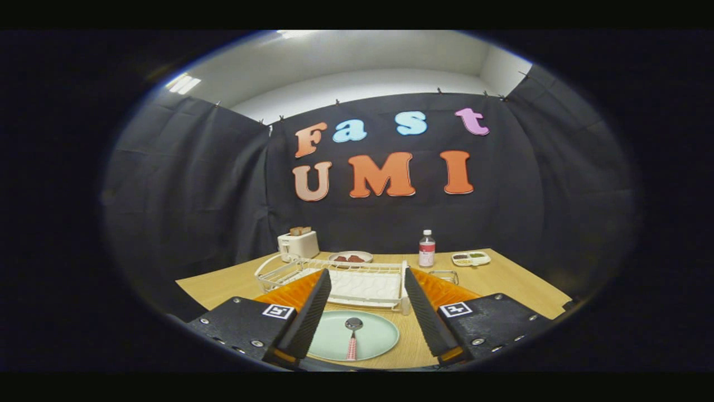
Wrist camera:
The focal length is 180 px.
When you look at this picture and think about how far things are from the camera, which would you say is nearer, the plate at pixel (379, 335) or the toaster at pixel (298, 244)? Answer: the plate
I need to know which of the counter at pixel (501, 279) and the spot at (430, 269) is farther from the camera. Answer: the spot at (430, 269)
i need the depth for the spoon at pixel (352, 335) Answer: approximately 10.9 inches
